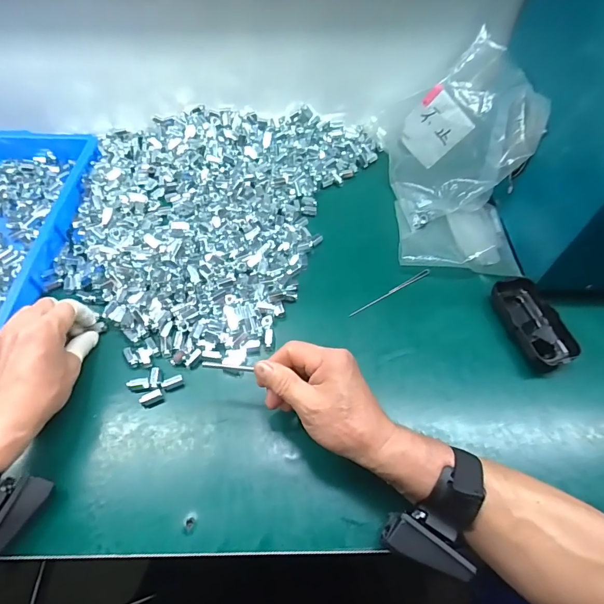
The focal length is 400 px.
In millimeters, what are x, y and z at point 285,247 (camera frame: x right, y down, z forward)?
(-21, -69, 511)

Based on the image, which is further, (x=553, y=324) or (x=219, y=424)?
(x=553, y=324)

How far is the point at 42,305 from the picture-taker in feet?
1.31

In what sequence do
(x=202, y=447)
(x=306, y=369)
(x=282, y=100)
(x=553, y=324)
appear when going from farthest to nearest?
(x=282, y=100)
(x=553, y=324)
(x=202, y=447)
(x=306, y=369)

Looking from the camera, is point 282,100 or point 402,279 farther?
point 282,100

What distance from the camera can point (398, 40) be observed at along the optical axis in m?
0.56

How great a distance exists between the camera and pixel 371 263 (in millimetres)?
523

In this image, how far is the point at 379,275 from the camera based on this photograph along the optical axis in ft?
1.68

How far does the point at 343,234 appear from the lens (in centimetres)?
54.6

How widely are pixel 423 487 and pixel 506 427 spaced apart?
145mm

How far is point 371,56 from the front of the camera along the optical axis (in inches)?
22.62

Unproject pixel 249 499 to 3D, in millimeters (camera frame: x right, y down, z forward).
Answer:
(-48, 181, 368)

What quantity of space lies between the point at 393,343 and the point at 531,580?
0.764 ft

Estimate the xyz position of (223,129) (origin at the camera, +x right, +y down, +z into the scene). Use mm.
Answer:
(-117, -255, 598)

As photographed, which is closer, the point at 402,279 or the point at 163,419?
the point at 163,419

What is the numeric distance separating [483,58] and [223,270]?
0.47 m

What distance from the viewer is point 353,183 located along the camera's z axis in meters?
0.60

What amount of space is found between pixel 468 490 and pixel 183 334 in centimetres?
31.0

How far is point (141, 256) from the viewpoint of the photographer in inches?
18.46

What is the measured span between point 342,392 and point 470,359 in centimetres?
18.4

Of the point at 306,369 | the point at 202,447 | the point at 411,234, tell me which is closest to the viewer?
the point at 306,369

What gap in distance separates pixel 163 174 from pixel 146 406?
1.132 feet

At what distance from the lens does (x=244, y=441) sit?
396 millimetres
